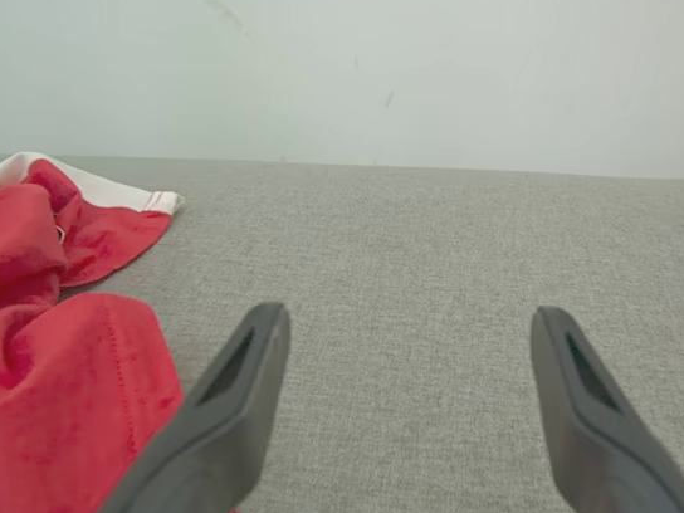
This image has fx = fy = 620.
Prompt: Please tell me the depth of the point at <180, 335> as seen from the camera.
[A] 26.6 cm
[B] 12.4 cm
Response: A

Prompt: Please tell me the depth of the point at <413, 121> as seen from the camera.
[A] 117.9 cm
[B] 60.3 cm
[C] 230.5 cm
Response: B

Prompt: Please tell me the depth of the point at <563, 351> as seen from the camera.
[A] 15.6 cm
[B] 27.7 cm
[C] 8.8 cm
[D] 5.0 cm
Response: C

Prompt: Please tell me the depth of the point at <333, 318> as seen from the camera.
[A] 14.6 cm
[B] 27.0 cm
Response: B

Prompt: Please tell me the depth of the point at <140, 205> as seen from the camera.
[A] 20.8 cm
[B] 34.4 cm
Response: B

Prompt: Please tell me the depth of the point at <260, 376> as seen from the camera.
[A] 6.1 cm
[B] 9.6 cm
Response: B

